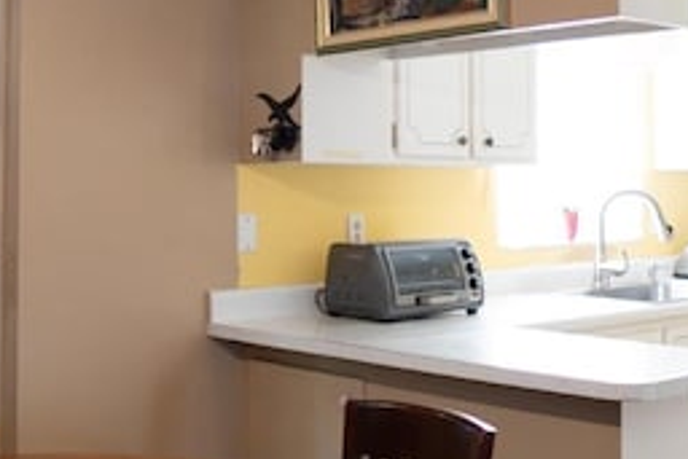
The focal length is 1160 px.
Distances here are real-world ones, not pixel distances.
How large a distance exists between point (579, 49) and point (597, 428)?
2435mm

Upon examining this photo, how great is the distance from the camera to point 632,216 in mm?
4989

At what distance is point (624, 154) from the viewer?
16.1 ft

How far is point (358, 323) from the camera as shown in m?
3.46

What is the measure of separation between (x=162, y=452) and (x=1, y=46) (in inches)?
48.8

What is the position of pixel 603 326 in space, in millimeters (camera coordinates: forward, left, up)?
(3700, -808, -295)

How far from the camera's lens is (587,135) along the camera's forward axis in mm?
4748

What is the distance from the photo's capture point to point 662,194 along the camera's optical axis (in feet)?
16.7

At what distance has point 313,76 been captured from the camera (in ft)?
11.0

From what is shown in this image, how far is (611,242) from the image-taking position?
4.88 metres

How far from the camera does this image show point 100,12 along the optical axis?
323cm

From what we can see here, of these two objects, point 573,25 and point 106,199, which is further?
point 106,199

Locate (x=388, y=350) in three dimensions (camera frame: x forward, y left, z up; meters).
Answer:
(2.91, -0.11, -0.29)

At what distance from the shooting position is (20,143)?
10.1 feet

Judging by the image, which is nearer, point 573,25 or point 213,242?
point 573,25

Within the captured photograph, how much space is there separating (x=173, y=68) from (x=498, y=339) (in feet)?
4.01

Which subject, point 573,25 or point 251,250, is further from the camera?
point 251,250

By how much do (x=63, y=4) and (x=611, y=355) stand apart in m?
1.71

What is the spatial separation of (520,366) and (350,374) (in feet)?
2.24

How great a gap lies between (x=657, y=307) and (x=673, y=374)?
1.49m

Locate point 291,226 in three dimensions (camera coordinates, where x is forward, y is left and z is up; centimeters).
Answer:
(369, 17, 1)
